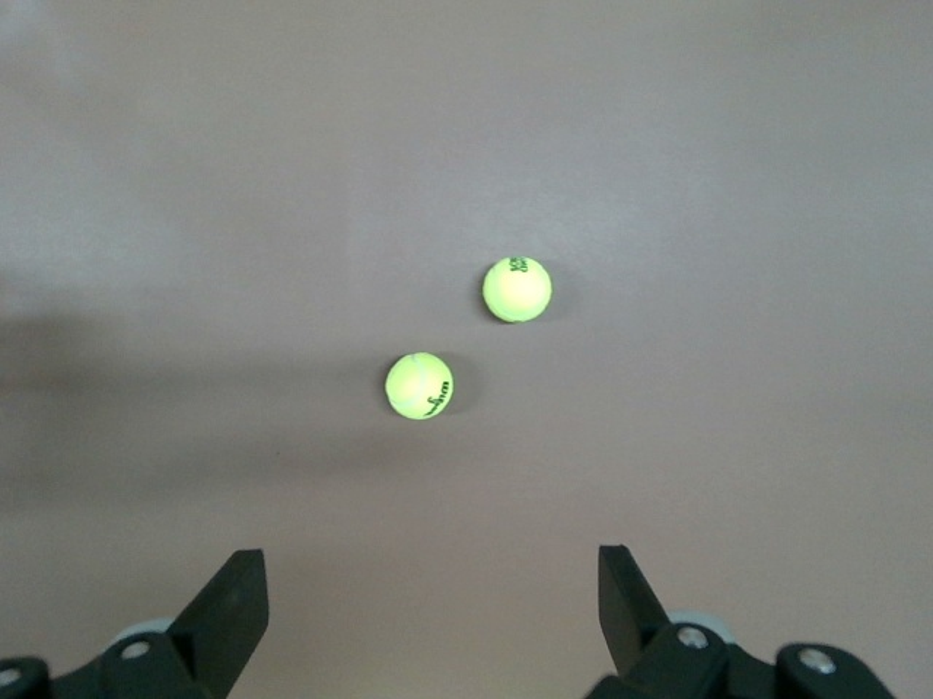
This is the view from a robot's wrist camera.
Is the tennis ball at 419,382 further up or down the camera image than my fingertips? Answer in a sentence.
In the camera image, the tennis ball at 419,382 appears further up.
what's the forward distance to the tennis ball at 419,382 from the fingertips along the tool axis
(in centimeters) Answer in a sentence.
The axial distance from the jaws to the tennis ball at 419,382 is 39.1 cm.
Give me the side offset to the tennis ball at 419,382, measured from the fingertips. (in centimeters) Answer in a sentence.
Compared with the fingertips, the tennis ball at 419,382 sits off to the side by 3.5 cm left.
